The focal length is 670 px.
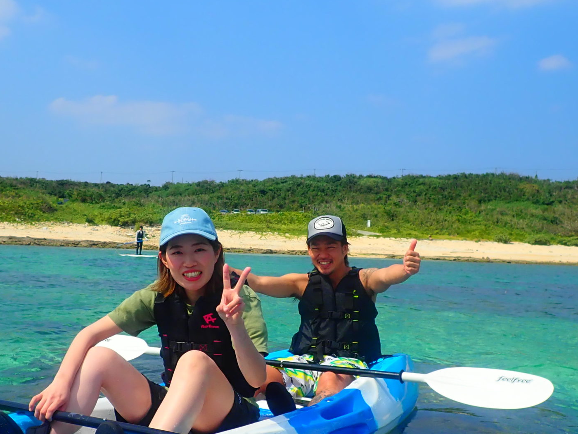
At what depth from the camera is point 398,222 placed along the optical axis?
106 feet

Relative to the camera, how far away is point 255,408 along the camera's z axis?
3.35 metres

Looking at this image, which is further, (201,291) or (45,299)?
(45,299)

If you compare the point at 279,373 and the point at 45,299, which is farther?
the point at 45,299

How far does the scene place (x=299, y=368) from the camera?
14.6ft

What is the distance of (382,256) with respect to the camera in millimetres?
24156

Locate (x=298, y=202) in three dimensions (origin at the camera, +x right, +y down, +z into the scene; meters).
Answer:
(0.51, -0.78, 38.52)

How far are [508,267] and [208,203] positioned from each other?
63.1 ft

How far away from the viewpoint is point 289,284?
188 inches

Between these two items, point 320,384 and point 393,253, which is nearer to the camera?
point 320,384

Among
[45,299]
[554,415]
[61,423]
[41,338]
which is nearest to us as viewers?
[61,423]

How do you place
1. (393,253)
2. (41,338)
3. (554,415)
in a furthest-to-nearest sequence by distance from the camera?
(393,253) → (41,338) → (554,415)

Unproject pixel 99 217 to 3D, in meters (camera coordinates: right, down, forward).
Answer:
(-9.00, 0.03, 31.14)

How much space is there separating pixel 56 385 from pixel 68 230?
2691 centimetres

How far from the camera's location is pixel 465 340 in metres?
9.66

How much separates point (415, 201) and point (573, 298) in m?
21.2

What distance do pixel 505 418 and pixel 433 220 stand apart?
27.9 metres

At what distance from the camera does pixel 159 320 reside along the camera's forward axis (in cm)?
321

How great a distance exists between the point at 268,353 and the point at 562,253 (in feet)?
84.2

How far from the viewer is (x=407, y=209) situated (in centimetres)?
3471

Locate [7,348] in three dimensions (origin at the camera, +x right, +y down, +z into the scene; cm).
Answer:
(-320, 148, 725)

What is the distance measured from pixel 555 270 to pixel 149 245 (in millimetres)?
14878

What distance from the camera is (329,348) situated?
15.7 feet
